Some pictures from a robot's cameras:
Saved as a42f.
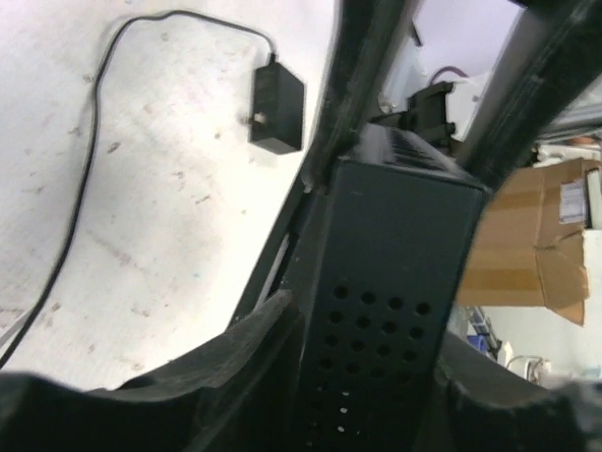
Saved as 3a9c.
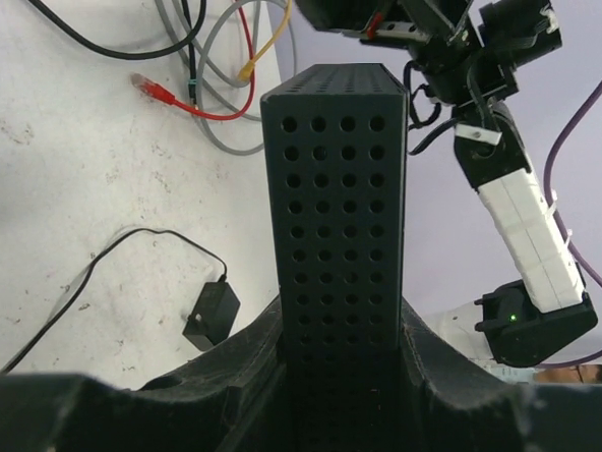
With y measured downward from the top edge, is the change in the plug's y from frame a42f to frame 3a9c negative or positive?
Positive

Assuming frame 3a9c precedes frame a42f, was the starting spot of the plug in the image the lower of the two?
Yes

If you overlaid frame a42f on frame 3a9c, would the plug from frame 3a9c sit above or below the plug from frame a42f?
Below

